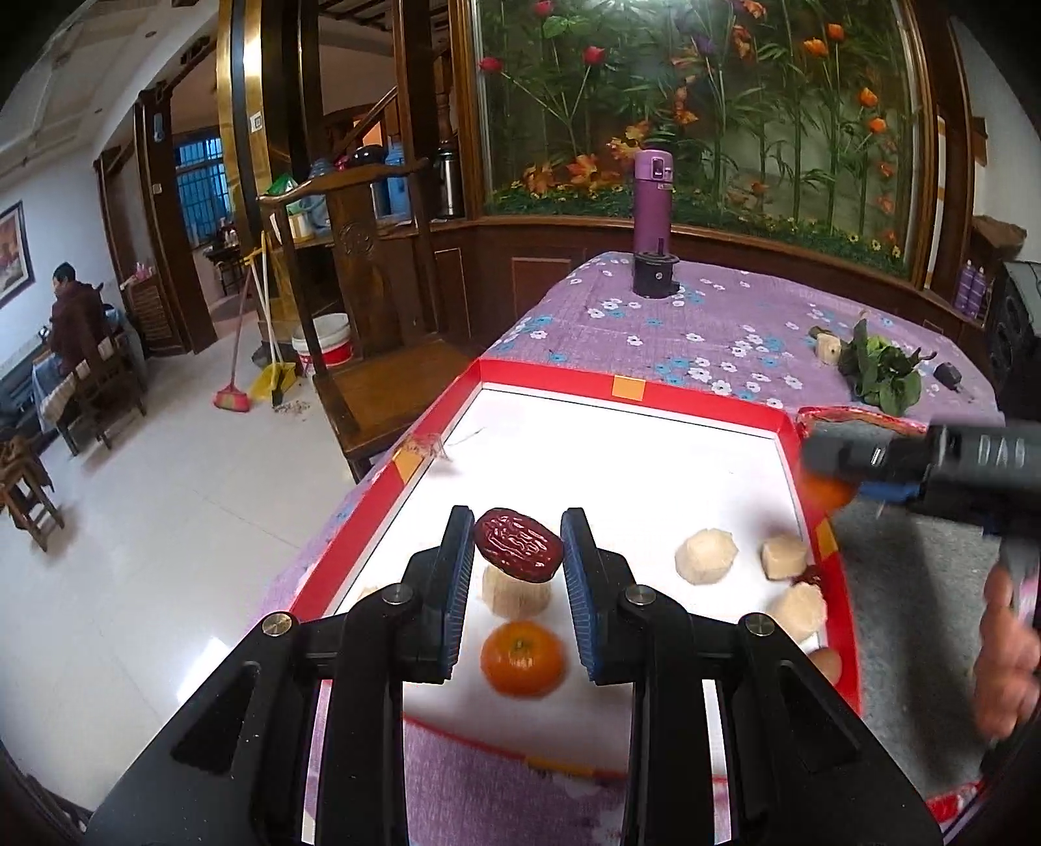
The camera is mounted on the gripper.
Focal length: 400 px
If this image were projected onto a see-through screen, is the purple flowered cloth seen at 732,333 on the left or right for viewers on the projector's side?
right
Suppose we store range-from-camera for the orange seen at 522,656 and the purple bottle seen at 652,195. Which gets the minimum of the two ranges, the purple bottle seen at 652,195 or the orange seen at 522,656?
the orange
